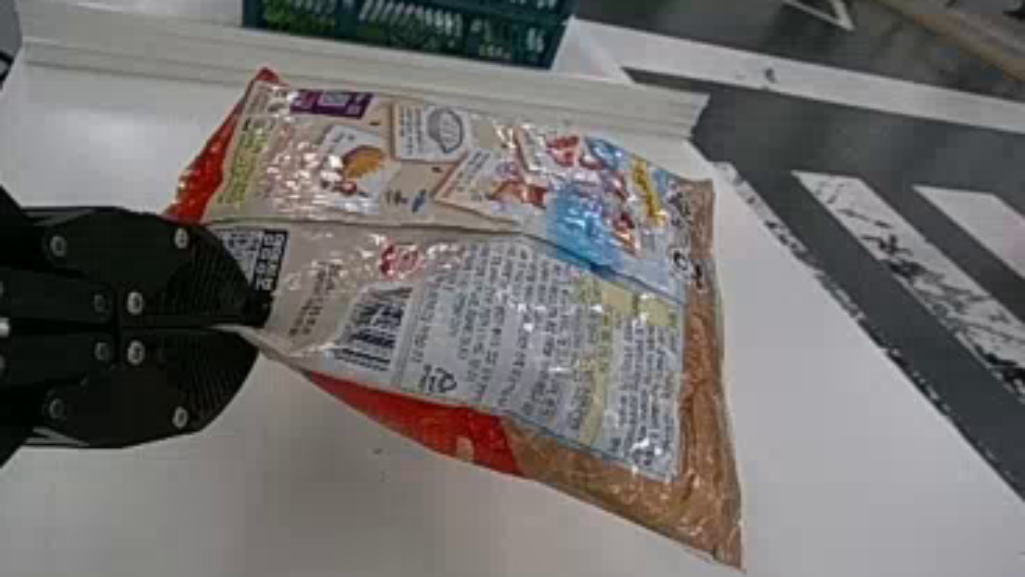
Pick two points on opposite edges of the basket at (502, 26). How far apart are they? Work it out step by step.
Physical size ≈ 26.9 cm
Edge pixels: (271, 29), (564, 29)
Size in the image = 564 - 271 = 293 px
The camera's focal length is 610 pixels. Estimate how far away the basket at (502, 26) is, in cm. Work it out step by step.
Depth = focal length · physical size / size in the image = 610 · 26.9 / 293 = 56.0 cm
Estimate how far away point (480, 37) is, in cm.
56.6
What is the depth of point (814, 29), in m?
4.564
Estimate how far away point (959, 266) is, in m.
2.310
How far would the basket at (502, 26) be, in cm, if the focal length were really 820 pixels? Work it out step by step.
Depth = focal length · physical size / size in the image = 820 · 26.9 / 293 = 75.3 cm
